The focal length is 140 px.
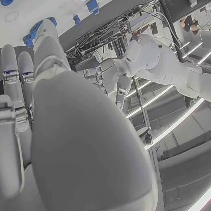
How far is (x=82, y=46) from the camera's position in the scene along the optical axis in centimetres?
78.3

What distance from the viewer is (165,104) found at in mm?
4241

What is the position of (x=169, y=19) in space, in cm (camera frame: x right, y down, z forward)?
(35.9, -33.9, 63.4)

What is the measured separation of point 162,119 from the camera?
13.508 ft

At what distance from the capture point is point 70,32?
0.448 m

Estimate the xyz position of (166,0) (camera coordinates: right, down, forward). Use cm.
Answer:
(67.0, -79.3, 116.0)

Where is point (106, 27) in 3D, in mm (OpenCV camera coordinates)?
(18, -333, 684)

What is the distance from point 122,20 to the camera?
71.6cm

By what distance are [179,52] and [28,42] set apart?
729 millimetres

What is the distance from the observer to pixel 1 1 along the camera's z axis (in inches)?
3.04

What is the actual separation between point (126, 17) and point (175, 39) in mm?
284

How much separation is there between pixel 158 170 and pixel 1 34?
9.767 ft

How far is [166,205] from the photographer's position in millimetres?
2394

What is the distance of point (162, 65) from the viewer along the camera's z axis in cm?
44.6

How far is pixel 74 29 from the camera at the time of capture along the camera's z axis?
0.437 meters
